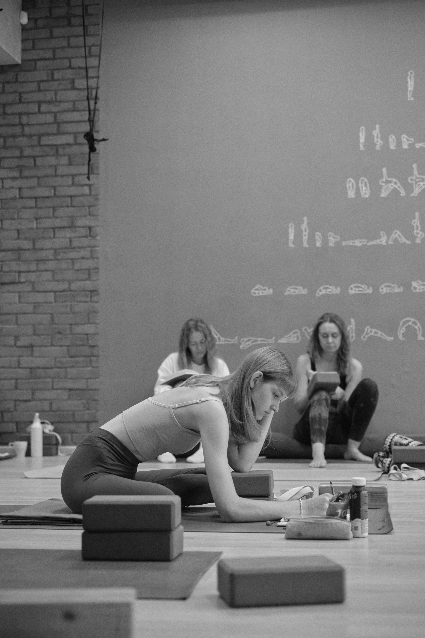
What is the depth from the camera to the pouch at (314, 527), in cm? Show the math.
Edges: (285, 527), (351, 528)
Real size parallel to the image plane ≈ 18.3 cm
Size in the image = √((351 - 285)² + (528 - 527)²) = 66 px
Focal length ≈ 940 px
Depth = focal length · real size / size in the image = 940 · 18.3 / 66 = 260.6 cm
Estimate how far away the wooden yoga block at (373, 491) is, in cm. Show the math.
Edges: (318, 492), (387, 497)
Real size parallel to the image plane ≈ 23.8 cm
Size in the image = √((387 - 318)² + (497 - 492)²) = 69 px
Depth = focal length · real size / size in the image = 940 · 23.8 / 69 = 324.2 cm
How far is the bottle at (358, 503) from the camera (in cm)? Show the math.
Edges: (358, 477), (359, 537)
Real size parallel to the image plane ≈ 17.0 cm
Size in the image = √((359 - 358)² + (537 - 477)²) = 60 px
Depth = focal length · real size / size in the image = 940 · 17.0 / 60 = 266.3 cm
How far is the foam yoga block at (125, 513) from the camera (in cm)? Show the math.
Edges: (82, 513), (181, 513)
Real size parallel to the image plane ≈ 24.7 cm
Size in the image = 181 - 82 = 99 px
Depth = focal length · real size / size in the image = 940 · 24.7 / 99 = 234.5 cm
